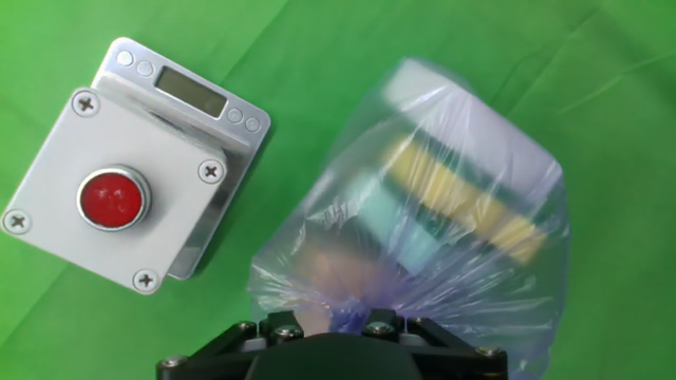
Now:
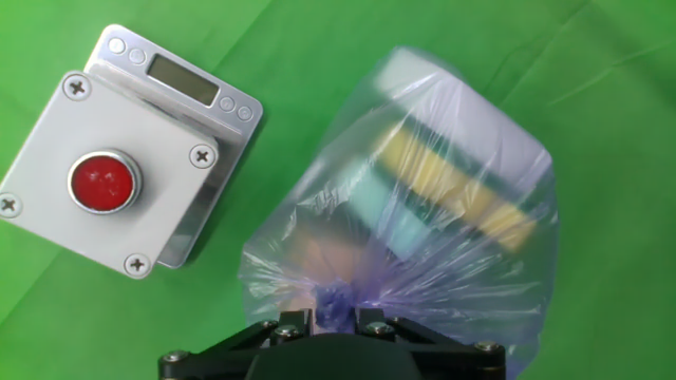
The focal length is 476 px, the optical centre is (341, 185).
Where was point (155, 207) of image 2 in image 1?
[164, 223]
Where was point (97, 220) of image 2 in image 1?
[106, 236]
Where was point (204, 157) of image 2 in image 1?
[213, 173]
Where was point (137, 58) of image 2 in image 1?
[145, 71]
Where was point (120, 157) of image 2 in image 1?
[129, 174]
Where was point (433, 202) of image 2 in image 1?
[444, 216]
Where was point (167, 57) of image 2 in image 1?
[175, 69]
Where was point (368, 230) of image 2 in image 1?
[378, 245]
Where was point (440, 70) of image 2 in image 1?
[449, 82]
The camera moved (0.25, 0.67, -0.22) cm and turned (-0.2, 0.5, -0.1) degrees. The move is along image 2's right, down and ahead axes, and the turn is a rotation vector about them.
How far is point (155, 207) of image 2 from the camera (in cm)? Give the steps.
In image 1: (164, 223)
Lens distortion: small
With the camera's turn undone = (164, 223) rotated by (0.2, -0.5, 0.1) degrees = (159, 221)
Disparity in y = 221 - 207 = 14 px
Pixels from centre = 221 - 185 = 36 px
Depth = (focal length * move down - pixels from centre * move ahead) / disparity = (476 * 0.67 - 36 * (-0.22)) / 14 = (318.92 - (-7.92)) / 14 = 326.84 / 14 = 23.3 cm
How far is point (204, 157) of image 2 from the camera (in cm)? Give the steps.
In image 1: (213, 173)
Lens distortion: small
With the camera's turn undone = (213, 173) rotated by (0.2, -0.5, 0.1) degrees = (209, 171)
Disparity in y = 171 - 157 = 14 px
Pixels from centre = 171 - 185 = -14 px
Depth = (focal length * move down - pixels from centre * move ahead) / disparity = (476 * 0.67 - (-14) * (-0.22)) / 14 = (318.92 - 3.08) / 14 = 315.84 / 14 = 22.6 cm
